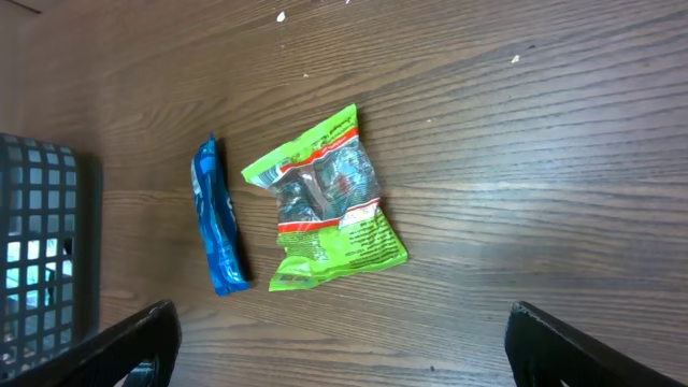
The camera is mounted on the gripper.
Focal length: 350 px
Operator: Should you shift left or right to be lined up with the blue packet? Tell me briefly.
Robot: Left, no doubt.
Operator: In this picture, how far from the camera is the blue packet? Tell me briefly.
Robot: It's 419 millimeters away.
